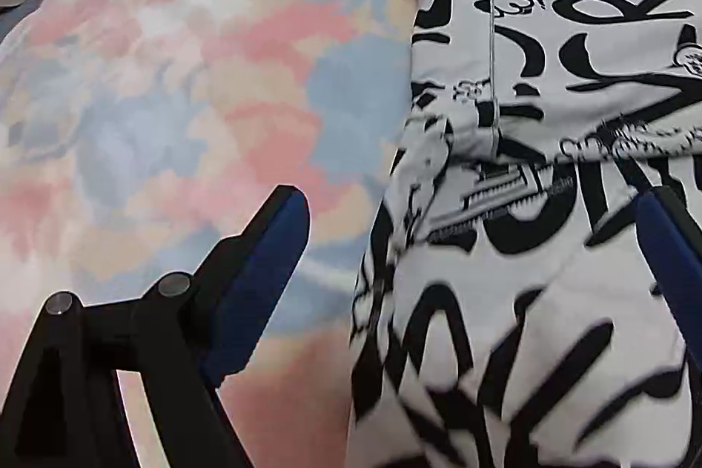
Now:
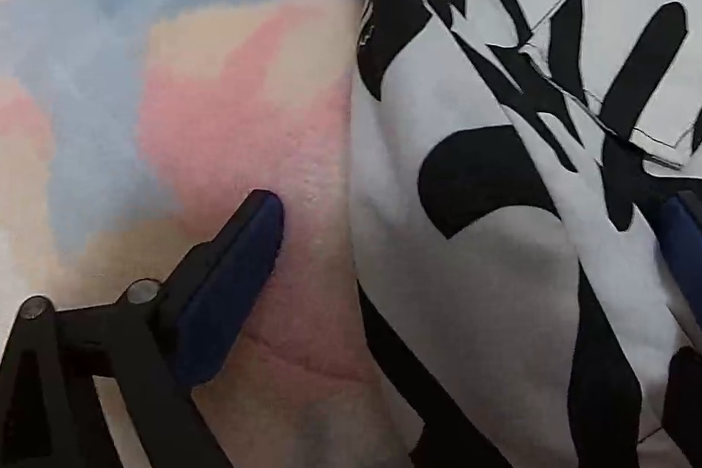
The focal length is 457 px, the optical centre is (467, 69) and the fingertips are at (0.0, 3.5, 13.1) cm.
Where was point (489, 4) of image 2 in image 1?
[442, 349]
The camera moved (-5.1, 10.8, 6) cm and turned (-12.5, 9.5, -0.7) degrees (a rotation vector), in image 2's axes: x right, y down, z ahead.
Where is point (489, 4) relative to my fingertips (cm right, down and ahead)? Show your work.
Match in image 1: (442, 349)
Lens distortion: too large to triangulate
Depth ≈ 14.9 cm
Right of the camera = (x - centre x) * depth / focal length = (489 - 467) * 14.9 / 457 = 0.7 cm
Down from the camera = (y - centre y) * depth / focal length = (4 - 69) * 14.9 / 457 = -2.1 cm
From the fingertips = (right, down, depth) - fingertips = (0.7, -2.1, 14.9) - (0.0, 3.5, 13.1) = (0.7, -5.6, 1.8) cm
Is that point where the fingertips would close? no
